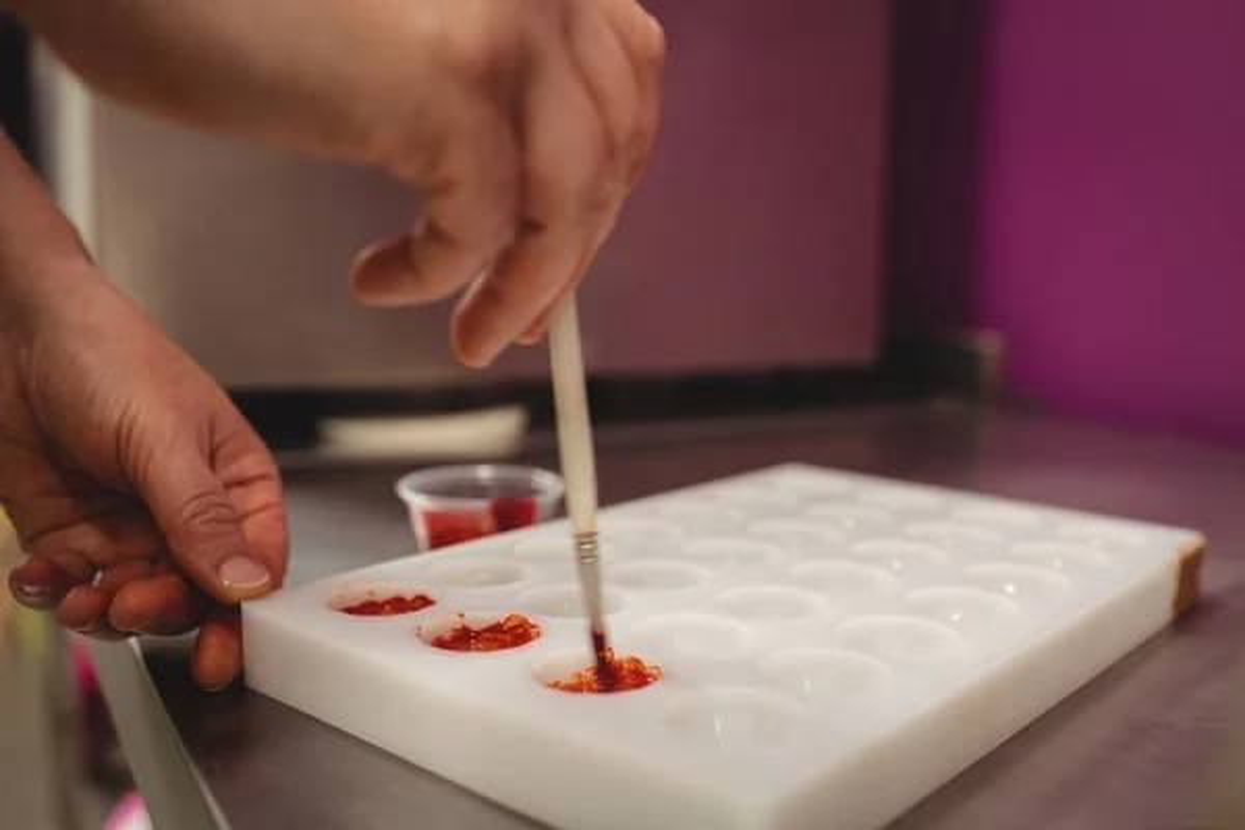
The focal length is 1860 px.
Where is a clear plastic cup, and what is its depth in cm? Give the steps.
Location: (478, 501)
Opposite edges: (407, 509), (563, 492)
Size in pixels = √((563 - 407)² + (509 - 492)²) = 157 px
True size ≈ 6.2 cm
Distance = focal length · true size / size in pixels = 1860 · 6.2 / 157 = 73.5 cm
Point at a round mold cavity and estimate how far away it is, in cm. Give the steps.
Location: (579, 665)
Opposite edges: (532, 669), (660, 669)
Size in pixels = 660 - 532 = 128 px
True size ≈ 3.8 cm
Distance = focal length · true size / size in pixels = 1860 · 3.8 / 128 = 55.2 cm
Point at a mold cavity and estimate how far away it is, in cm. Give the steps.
Location: (733, 716)
Opposite edges: (662, 714), (799, 721)
Size in pixels = √((799 - 662)² + (721 - 714)²) = 137 px
True size ≈ 3.8 cm
Distance = focal length · true size / size in pixels = 1860 · 3.8 / 137 = 51.6 cm
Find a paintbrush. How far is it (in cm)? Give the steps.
Location: (579, 472)
Opposite edges: (571, 297), (604, 683)
Size in pixels = √((604 - 571)² + (683 - 297)²) = 387 px
True size ≈ 11.1 cm
Distance = focal length · true size / size in pixels = 1860 · 11.1 / 387 = 53.3 cm
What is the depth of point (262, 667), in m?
0.57
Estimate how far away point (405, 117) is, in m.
0.44
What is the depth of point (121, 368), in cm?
64.2
